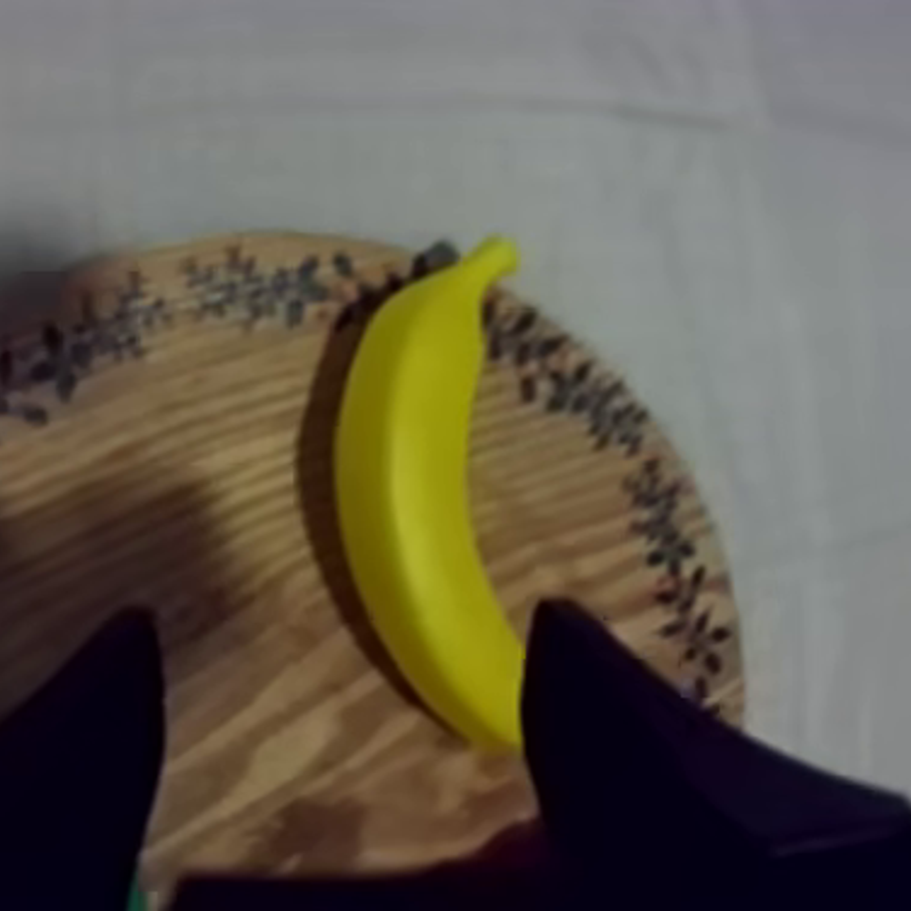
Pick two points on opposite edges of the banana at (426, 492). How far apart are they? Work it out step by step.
Real size ≈ 12.7 cm
Opposite edges: (423, 276), (431, 717)
Size in pixels = √((431 − 423)² + (717 − 276)²) = 441 px
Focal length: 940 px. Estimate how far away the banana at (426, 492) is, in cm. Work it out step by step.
Distance from the camera = focal length × real size / size in pixels = 940 × 12.7 / 441 = 27.1 cm
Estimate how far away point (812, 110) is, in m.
0.374
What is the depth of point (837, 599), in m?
0.348
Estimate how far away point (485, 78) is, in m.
0.312
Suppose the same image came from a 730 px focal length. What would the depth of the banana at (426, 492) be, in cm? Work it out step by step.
Distance from the camera = focal length × real size / size in pixels = 730 × 12.7 / 441 = 21.0 cm
